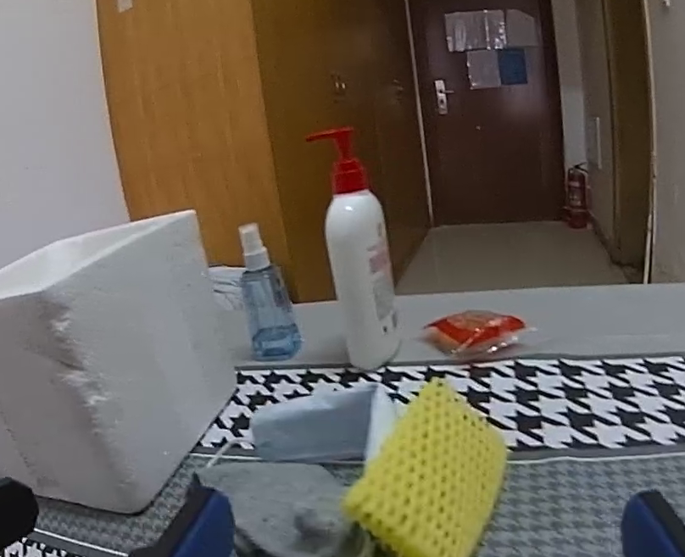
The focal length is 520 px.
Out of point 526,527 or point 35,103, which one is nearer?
point 526,527

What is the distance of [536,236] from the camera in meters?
3.355

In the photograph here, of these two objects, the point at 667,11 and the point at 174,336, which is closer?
the point at 174,336

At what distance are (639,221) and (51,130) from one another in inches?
107.26

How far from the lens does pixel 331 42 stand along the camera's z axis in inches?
78.90

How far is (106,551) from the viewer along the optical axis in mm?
272

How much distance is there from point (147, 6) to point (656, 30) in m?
1.755

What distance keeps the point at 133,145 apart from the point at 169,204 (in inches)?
9.79

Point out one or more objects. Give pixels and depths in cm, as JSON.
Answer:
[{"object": "blue mask", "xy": [315, 426], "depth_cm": 30.7}]

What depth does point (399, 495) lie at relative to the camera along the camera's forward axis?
0.713ft

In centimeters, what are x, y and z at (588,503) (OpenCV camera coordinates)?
(13.1, 12.0, 23.7)

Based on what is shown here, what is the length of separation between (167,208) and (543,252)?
227.7 cm

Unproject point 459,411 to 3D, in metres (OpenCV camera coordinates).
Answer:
(0.065, 0.075, 0.280)

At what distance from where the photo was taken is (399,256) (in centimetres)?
294.2

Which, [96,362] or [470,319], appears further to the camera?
[470,319]

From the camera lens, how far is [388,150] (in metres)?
2.880

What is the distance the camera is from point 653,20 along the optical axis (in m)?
1.530

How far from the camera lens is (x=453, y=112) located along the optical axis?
145.00 inches
